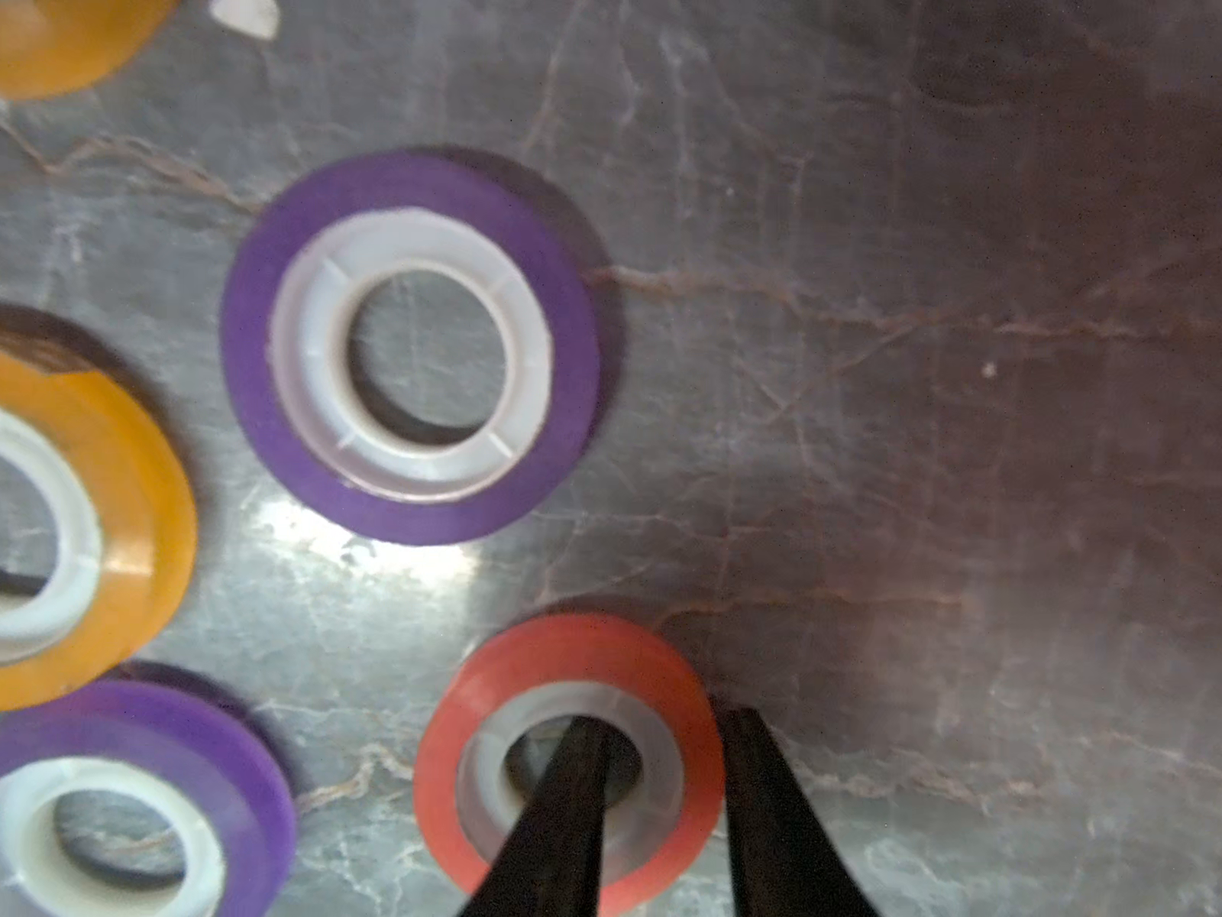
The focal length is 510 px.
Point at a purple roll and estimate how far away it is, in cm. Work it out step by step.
Pixel: (385, 215)
Edges: (279, 480), (539, 219)
Size in pixels = √((539 − 279)² + (480 − 219)²) = 368 px
True size ≈ 5.3 cm
Depth = focal length × true size ÷ size in pixels = 510 × 5.3 ÷ 368 = 7.3 cm
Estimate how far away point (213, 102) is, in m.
0.07
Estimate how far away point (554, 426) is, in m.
0.08
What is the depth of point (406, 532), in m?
0.08
